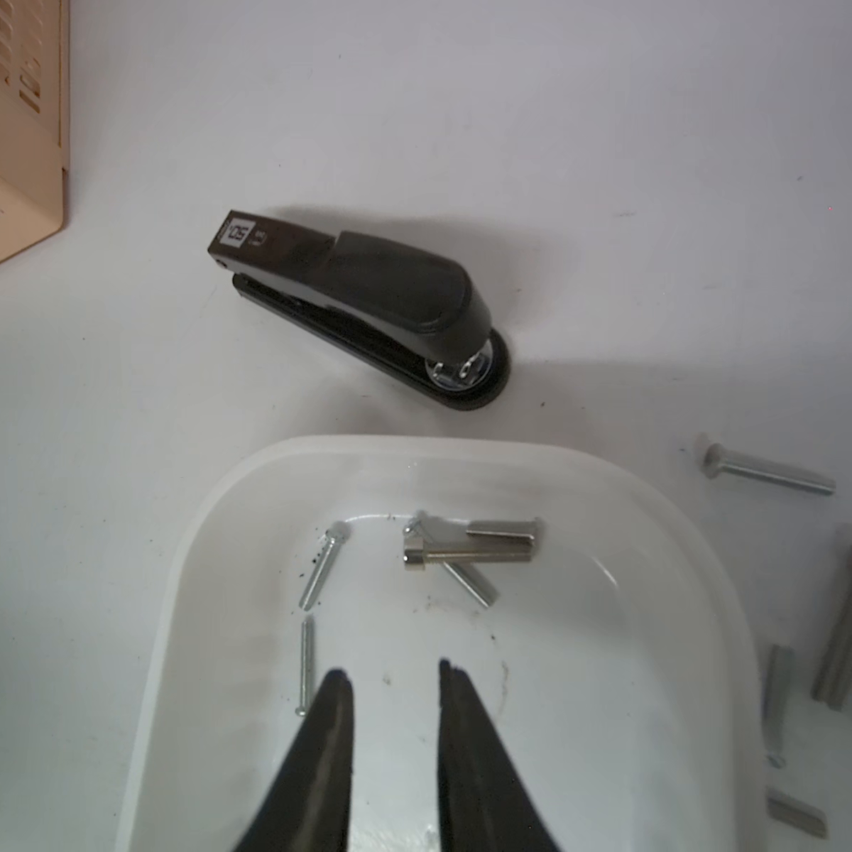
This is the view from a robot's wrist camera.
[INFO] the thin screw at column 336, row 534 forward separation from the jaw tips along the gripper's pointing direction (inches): 4
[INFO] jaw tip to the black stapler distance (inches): 4
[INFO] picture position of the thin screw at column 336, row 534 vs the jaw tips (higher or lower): higher
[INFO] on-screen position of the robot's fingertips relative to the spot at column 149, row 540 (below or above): below
